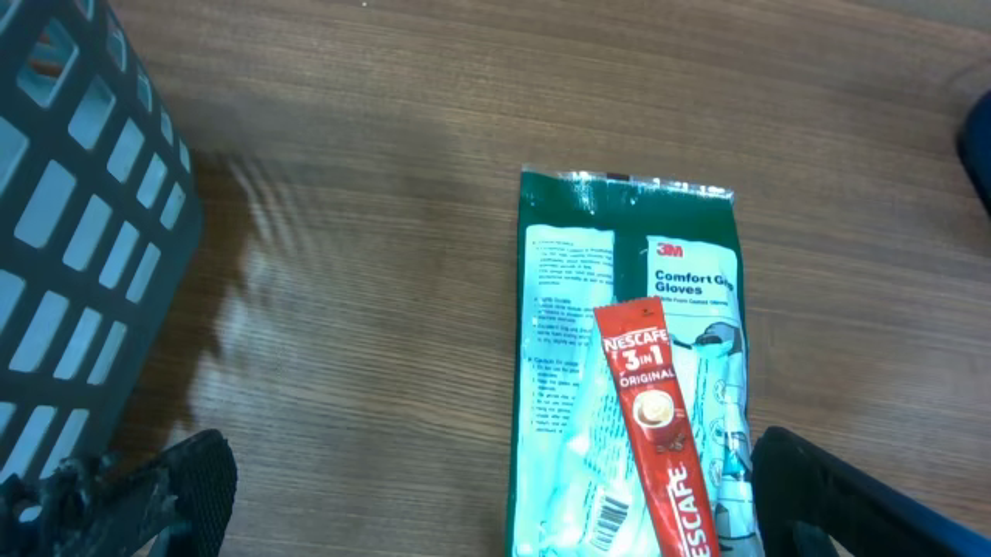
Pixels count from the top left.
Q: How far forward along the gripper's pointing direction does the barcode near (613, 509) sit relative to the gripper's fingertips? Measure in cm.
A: 8.3 centimetres.
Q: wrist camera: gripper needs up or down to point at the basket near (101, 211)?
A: Up.
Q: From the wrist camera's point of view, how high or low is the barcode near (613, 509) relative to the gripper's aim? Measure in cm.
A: Down by 11.6 centimetres.
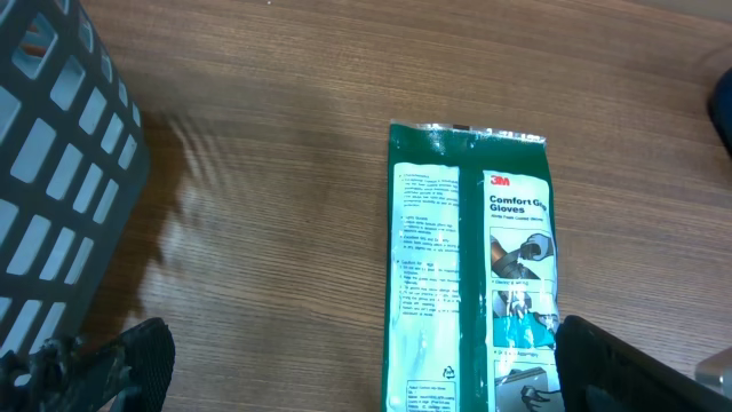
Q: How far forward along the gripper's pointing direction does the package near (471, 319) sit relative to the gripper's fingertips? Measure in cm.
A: 12.6 centimetres.
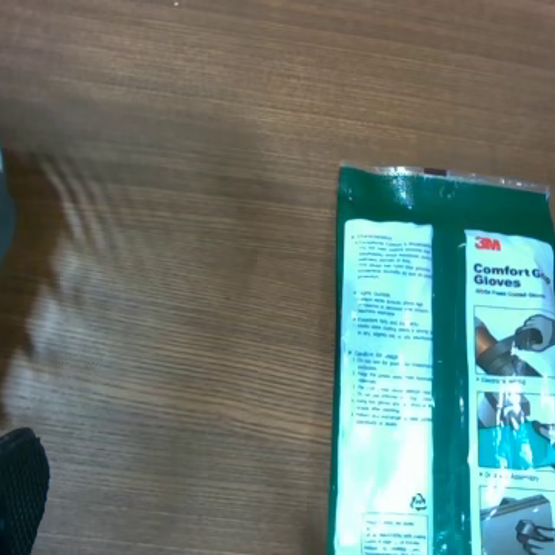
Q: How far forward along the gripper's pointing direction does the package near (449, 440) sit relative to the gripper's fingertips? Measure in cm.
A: 12.3 centimetres.
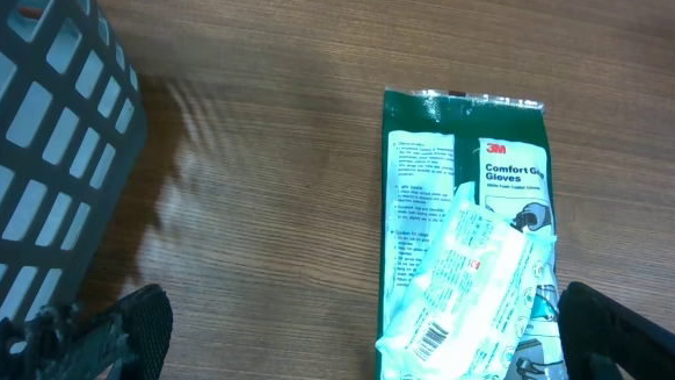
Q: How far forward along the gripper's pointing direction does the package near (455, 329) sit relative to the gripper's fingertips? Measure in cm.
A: 8.9 centimetres.
